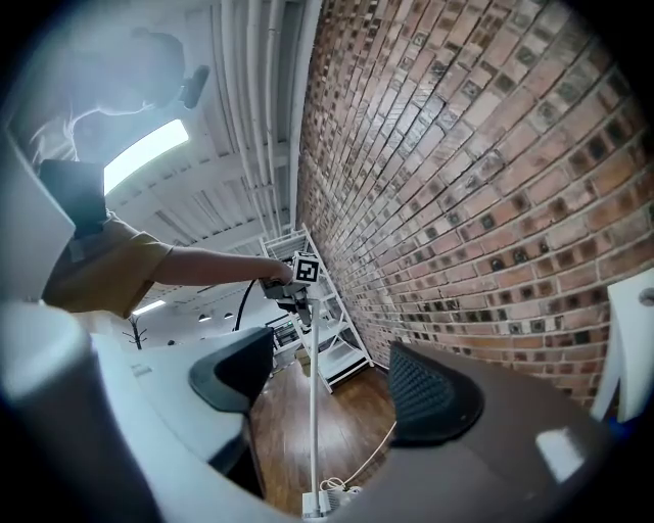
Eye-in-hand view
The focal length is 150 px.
Query: Camera distance of the surface at column 228, row 200?
A. 1.24 metres B. 2.18 metres
Result: B.
Query: What depth would a depth sensor at the camera report for the surface at column 300, row 264?
A. 0.09 metres B. 0.37 metres C. 0.19 metres
Result: B.
Query: how about the surface at column 319, row 238, is it farther than 4.2 metres from the camera
A. No B. Yes
Result: A.
Query: Which of the surface at column 248, row 228 or the surface at column 426, row 332 is the shorter distance from the camera?
A. the surface at column 426, row 332 B. the surface at column 248, row 228
Result: A.
Query: camera to the surface at column 345, row 256 distance pls
A. 2.12 metres B. 1.28 metres
Result: B.
